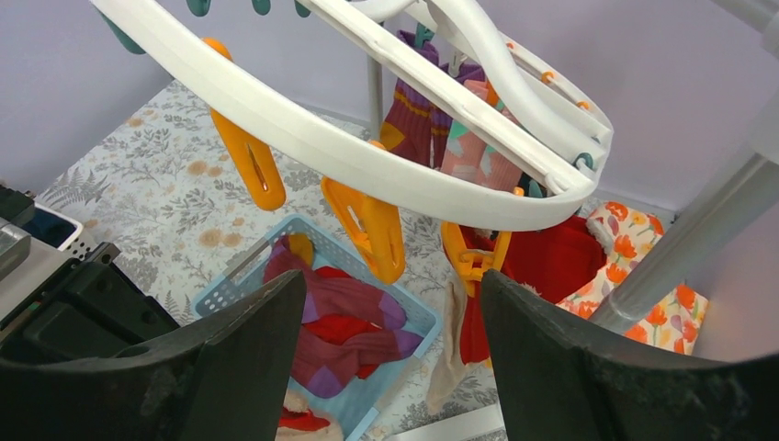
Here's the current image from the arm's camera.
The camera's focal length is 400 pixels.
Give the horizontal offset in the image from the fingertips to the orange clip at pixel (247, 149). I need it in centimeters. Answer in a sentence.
Taken left-right from the claw, the orange clip at pixel (247, 149) is located 5.9 centimeters left.
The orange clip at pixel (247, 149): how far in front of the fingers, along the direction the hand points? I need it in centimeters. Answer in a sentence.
Along the gripper's pointing direction, the orange clip at pixel (247, 149) lies ahead of the fingertips by 4.6 centimeters.
